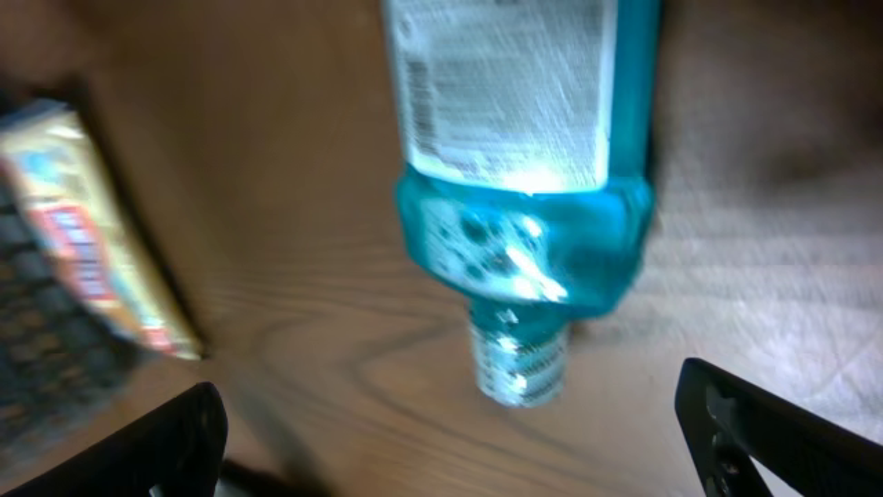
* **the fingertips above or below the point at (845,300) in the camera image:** below
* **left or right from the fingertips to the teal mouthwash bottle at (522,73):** right
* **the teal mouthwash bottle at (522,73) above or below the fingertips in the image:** above
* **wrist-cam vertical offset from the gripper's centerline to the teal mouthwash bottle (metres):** up: 0.065
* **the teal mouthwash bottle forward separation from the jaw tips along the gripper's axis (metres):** 0.034
